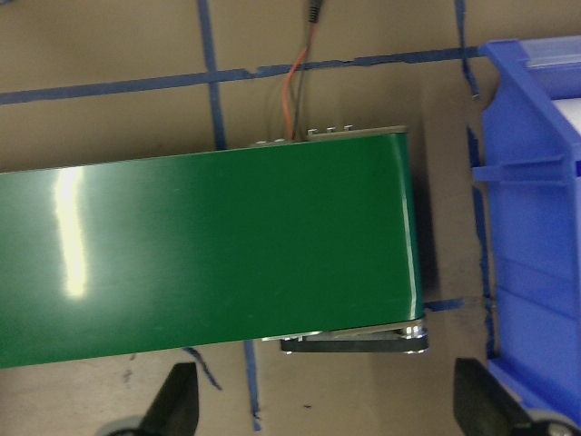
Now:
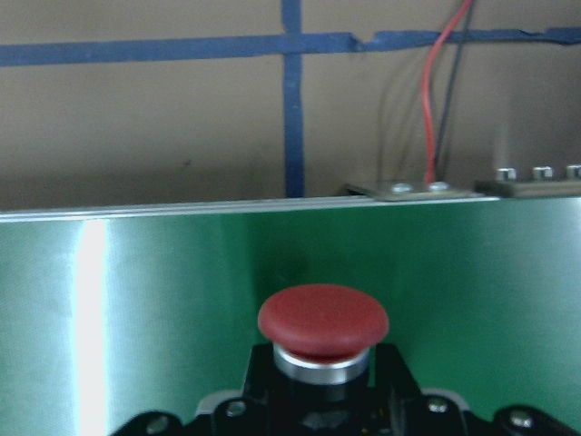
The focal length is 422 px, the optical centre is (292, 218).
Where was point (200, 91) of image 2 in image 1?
[163, 105]
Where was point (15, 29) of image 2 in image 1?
[62, 79]
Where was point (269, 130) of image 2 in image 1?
[203, 124]
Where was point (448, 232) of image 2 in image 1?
[281, 160]
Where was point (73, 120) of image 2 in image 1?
[94, 126]
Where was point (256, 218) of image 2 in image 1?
[188, 158]
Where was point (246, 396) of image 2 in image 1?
on the gripper
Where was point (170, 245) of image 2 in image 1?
[148, 174]
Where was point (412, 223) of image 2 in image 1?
[263, 156]
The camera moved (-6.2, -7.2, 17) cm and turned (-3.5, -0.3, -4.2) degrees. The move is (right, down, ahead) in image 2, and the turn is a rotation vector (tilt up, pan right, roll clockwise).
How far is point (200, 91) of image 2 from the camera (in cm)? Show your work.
Match in image 1: (163, 105)
Lens distortion: small
Corrected for the turn = (163, 105) rotated by (3.5, 0.3, 4.2) degrees = (173, 68)
Shift in x = 173 - 200 = -27 px
Pixels from centre = 173 - 292 = -119 px
Depth = (focal length * move right - pixels from centre * move ahead) / shift = (422 * (-6.2) - (-119) * 17) / (-27) = (-2616.4 - (-2023)) / (-27) = -593.4 / (-27) = 22.0 cm
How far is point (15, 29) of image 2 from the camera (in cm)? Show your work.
Match in image 1: (62, 79)
Lens distortion: small
Corrected for the turn = (62, 79) rotated by (3.5, 0.3, 4.2) degrees = (71, 33)
Shift in x = 71 - 15 = 56 px
Pixels from centre = 71 - 292 = -221 px
Depth = (focal length * move right - pixels from centre * move ahead) / shift = (422 * (-6.2) - (-221) * 17) / 56 = (-2616.4 - (-3757)) / 56 = 1140.6 / 56 = 20.4 cm
